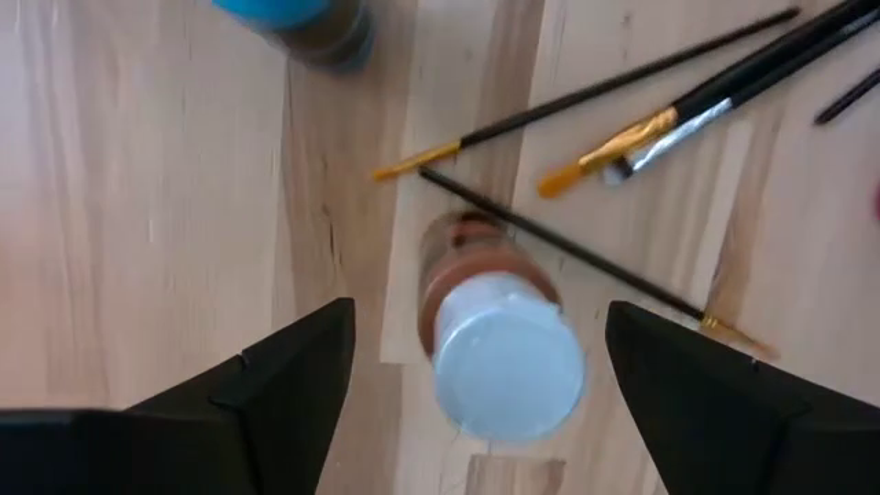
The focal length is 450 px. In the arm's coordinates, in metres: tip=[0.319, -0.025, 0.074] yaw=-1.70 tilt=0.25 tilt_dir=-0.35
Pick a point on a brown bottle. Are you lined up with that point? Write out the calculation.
Brown bottle: pixel (494, 330)
Going straight down, the gripper lands at: (484, 328)
Offset right in the picture ~ -0.003 m
Offset up in the picture ~ 0.009 m
Picture right, in the arm's axes = (cos(yaw), sin(yaw)) = (cos(-1.70), sin(-1.70)) = (-0.129, -0.992)
Picture up, in the arm's axes = (-sin(yaw), cos(yaw)) = (0.992, -0.129)
Move = offset right * picture right + offset up * picture up = -0.003 * (-0.129, -0.992) + 0.009 * (0.992, -0.129) = (0.009, 0.002) m
Target = tip + move = (0.319, -0.025) + (0.009, 0.002) = (0.328, -0.023) m
Length of the move = sqrt(0.009**2 + 0.002**2) = 0.009 m
Lined up (within 0.02 m)? 0.009 < 0.02, so yes
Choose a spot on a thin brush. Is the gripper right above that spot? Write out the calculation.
Thin brush: pixel (580, 253)
Going straight down, the gripper lands at: (484, 328)
Offset right in the picture ~ 0.047 m
Offset up in the picture ~ 0.011 m
Picture right, in the arm's axes = (cos(yaw), sin(yaw)) = (cos(-1.70), sin(-1.70)) = (-0.129, -0.992)
Picture up, in the arm's axes = (-sin(yaw), cos(yaw)) = (0.992, -0.129)
Move = offset right * picture right + offset up * picture up = 0.047 * (-0.129, -0.992) + 0.011 * (0.992, -0.129) = (0.005, -0.048) m
Target = tip + move = (0.319, -0.025) + (0.005, -0.048) = (0.324, -0.073) m
Length of the move = sqrt(0.005**2 + (-0.048)**2) = 0.048 m
Lined up (within 0.02 m)? 0.048 >= 0.02, so no
